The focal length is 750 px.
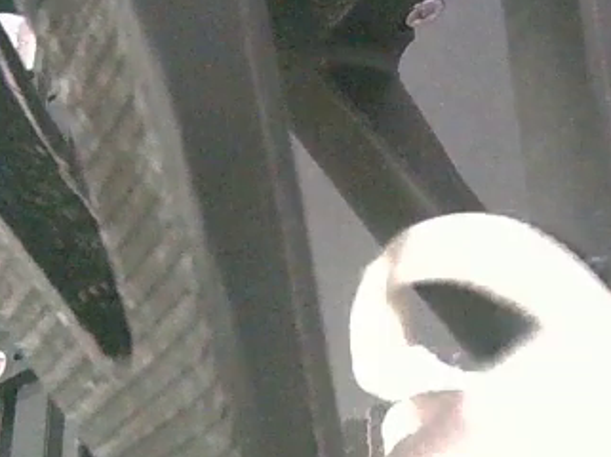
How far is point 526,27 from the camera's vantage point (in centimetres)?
7.9

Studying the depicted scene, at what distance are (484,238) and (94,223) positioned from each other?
0.146 ft

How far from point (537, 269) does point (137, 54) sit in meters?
0.054

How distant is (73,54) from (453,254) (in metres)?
0.056

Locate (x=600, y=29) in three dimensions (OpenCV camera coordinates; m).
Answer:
(0.030, -0.020, 0.073)

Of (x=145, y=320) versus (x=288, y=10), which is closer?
(x=145, y=320)

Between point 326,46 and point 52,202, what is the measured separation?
0.057 meters

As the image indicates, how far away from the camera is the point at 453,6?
34.0 cm

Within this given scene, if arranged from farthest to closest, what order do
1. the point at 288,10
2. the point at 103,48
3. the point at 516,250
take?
the point at 288,10, the point at 516,250, the point at 103,48

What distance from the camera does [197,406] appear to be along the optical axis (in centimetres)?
4.6

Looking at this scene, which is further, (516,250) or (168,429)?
(516,250)

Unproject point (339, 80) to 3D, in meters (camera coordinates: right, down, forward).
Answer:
(0.005, -0.022, 0.109)

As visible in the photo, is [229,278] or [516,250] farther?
[516,250]

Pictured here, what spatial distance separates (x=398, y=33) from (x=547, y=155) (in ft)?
0.139

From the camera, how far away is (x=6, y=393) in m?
0.360

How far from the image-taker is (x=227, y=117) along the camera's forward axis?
0.042 metres

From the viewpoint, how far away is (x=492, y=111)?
29.6cm

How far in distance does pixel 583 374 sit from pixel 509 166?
0.214 m

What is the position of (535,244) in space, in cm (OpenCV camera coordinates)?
(2.5, 0.2, 8.0)

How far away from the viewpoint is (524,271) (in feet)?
0.266

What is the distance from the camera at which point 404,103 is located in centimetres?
11.0

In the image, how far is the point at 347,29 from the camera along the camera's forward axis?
0.108 meters

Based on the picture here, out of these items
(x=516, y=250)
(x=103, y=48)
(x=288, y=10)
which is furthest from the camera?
(x=288, y=10)
